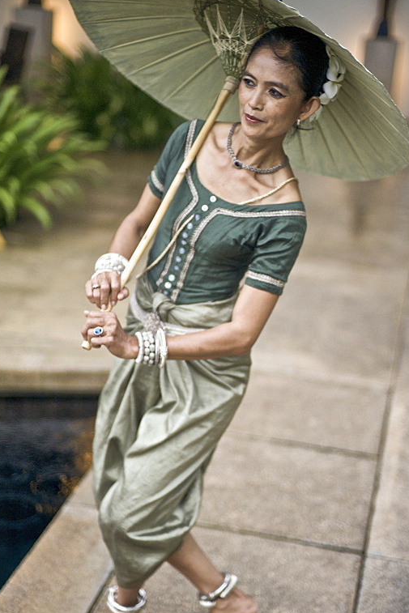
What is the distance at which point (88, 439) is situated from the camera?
3.88 m

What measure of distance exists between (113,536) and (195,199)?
89cm

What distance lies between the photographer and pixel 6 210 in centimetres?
644

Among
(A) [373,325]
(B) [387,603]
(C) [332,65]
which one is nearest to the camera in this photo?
(C) [332,65]

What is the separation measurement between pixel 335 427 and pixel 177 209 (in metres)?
2.05

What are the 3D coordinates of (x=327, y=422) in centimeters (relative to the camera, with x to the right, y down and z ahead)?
(57, 53, 403)

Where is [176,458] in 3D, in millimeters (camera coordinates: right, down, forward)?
(-71, 392, 2246)

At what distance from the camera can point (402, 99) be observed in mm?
14202

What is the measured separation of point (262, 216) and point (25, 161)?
15.0ft

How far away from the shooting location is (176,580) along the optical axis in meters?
2.86

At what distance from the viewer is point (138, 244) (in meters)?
2.30

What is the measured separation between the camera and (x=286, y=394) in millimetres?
4287

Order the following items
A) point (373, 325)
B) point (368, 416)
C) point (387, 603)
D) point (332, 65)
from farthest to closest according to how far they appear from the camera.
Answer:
point (373, 325) → point (368, 416) → point (387, 603) → point (332, 65)

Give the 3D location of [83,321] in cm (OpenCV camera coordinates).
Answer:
(-67, 8, 485)

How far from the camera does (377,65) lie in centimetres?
1353

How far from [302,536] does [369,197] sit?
6.40m

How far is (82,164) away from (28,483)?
3858 millimetres

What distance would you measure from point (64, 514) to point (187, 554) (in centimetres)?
88

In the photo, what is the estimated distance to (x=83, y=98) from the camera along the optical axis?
9.93m

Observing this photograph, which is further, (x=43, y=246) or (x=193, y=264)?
(x=43, y=246)

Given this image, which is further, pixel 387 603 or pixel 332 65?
pixel 387 603

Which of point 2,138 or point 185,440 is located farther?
point 2,138

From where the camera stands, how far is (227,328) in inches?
82.6
